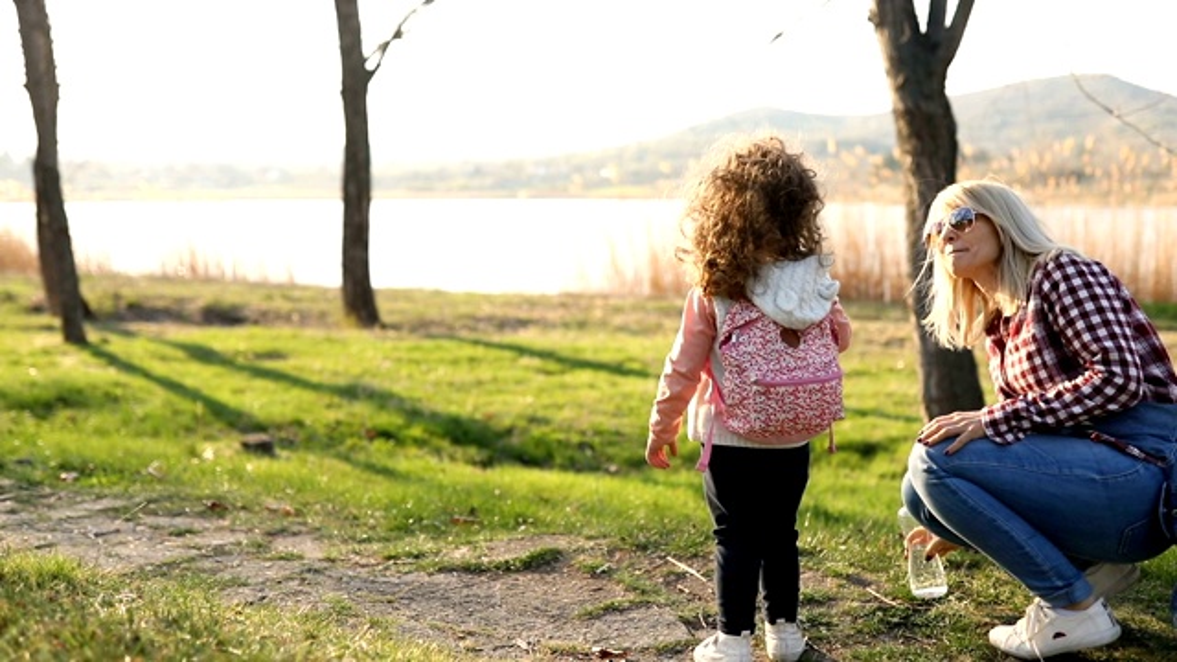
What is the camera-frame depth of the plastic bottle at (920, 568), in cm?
469.5
